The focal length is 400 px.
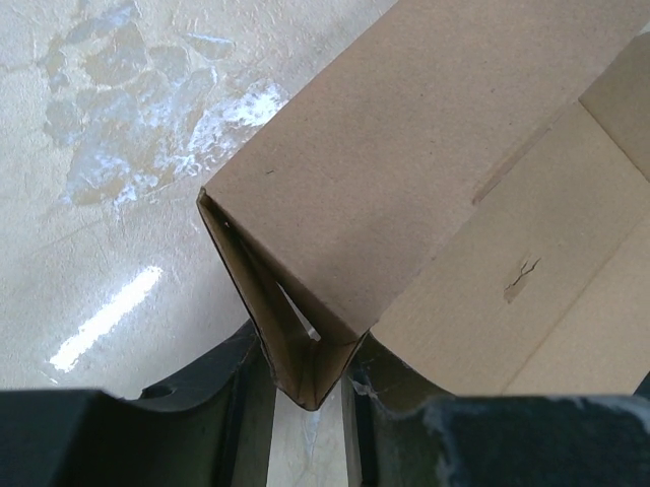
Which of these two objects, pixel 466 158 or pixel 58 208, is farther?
pixel 58 208

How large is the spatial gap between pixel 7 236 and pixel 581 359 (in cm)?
28.1

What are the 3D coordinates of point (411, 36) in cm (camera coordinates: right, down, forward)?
(1.9, -4.9, 9.1)

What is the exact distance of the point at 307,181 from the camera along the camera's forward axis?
86mm

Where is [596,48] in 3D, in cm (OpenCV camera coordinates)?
(6.1, -4.6, 9.0)

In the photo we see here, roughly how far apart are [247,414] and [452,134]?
0.249ft

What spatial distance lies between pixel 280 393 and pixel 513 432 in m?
0.165

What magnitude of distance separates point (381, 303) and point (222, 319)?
4.44 inches

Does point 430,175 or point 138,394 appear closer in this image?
point 430,175

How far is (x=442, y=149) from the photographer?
8.7 centimetres

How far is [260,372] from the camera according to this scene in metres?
0.100

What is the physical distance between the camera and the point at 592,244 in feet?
0.696

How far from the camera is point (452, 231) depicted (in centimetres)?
8.6

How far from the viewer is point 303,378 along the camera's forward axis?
97mm

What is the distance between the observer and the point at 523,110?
0.289 feet

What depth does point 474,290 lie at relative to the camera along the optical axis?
0.200m

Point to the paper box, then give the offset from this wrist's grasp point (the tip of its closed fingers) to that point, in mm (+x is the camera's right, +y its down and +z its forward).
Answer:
[406,172], offset (25, -41, -61)
